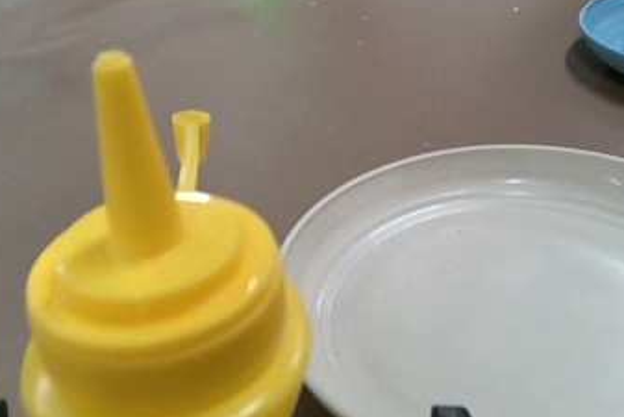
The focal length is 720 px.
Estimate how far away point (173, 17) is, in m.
0.72
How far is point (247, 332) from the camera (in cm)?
10.4
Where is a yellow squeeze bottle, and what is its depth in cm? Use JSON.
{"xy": [167, 351], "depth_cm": 9.7}
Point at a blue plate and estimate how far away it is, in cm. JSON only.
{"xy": [611, 15], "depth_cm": 53.3}
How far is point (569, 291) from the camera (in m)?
0.29
